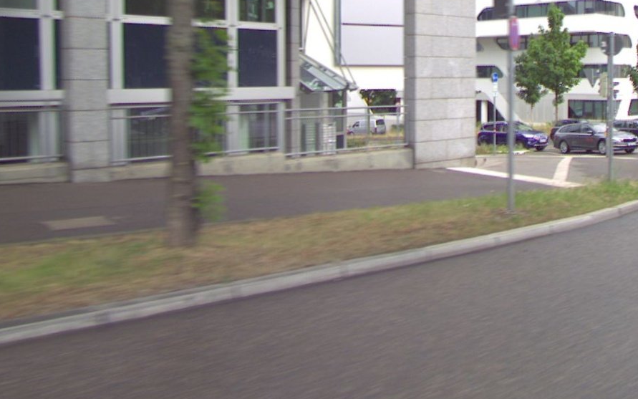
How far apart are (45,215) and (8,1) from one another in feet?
17.6

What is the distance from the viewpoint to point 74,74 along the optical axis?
11140 millimetres

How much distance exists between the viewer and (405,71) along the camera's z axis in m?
15.8

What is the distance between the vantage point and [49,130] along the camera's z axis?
1120 centimetres

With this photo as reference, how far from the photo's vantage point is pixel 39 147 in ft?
36.5

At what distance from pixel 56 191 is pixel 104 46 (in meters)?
2.46

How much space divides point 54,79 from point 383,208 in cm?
692

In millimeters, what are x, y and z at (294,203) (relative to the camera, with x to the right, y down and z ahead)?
(-335, 38, 10296)

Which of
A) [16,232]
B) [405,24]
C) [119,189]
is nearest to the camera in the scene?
[16,232]

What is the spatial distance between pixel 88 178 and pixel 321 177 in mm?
3996

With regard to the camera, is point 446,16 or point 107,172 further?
point 446,16

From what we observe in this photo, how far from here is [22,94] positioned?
41.1ft

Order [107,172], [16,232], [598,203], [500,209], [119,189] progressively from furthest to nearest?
1. [107,172]
2. [119,189]
3. [598,203]
4. [500,209]
5. [16,232]

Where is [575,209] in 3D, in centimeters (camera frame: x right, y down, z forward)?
(342, 14, 933)

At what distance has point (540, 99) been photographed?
241ft

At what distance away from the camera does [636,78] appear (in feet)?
191

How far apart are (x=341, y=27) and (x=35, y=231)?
20794 mm

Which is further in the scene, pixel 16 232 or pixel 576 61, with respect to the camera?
pixel 576 61

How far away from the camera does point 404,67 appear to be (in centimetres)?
1580

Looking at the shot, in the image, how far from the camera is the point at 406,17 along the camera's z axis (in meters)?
15.6

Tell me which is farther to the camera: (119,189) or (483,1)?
(483,1)

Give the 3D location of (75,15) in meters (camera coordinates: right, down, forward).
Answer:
(-3.73, -2.73, 11.01)

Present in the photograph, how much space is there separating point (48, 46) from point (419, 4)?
762 cm
